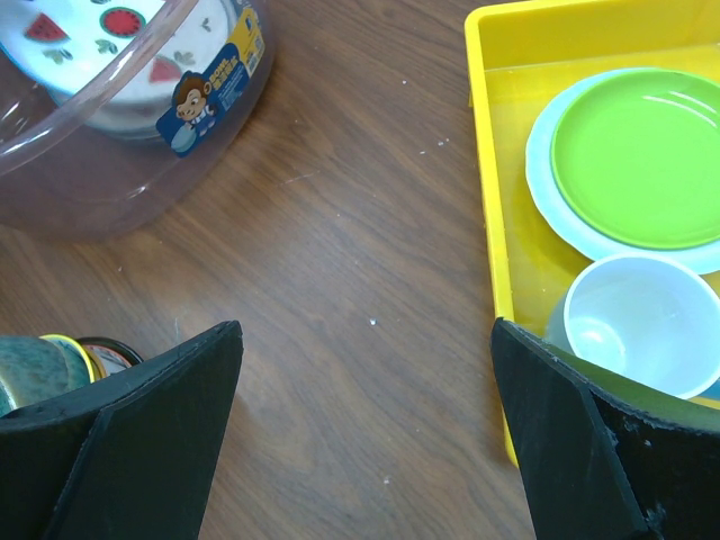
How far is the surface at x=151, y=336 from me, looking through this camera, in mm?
Its depth is about 396 millimetres.
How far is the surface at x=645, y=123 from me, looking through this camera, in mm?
Its depth is about 345 millimetres.
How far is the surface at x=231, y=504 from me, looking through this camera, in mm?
Its depth is about 340 millimetres.
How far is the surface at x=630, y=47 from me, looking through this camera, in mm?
Its depth is about 399 millimetres.
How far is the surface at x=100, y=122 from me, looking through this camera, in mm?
Its depth is about 312 millimetres.
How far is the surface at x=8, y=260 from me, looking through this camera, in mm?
Its depth is about 447 millimetres.
